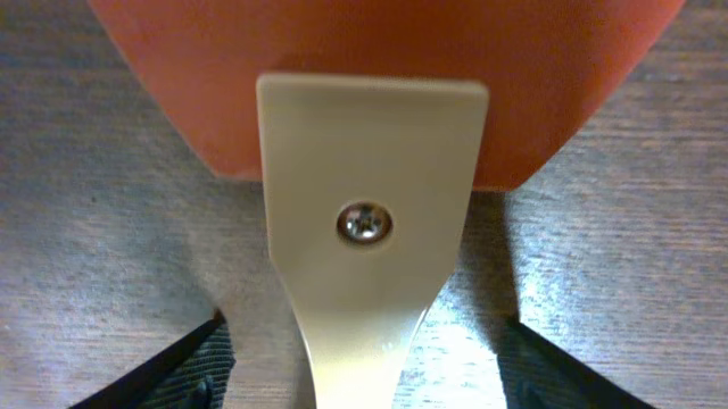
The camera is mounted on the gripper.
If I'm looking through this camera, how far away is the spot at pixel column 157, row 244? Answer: Around 8.5 centimetres.
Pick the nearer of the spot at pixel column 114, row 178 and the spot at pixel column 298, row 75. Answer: The spot at pixel column 298, row 75.
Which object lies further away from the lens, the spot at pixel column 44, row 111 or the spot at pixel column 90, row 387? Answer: The spot at pixel column 90, row 387.
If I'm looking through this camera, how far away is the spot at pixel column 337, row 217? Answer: Around 6.2 centimetres.
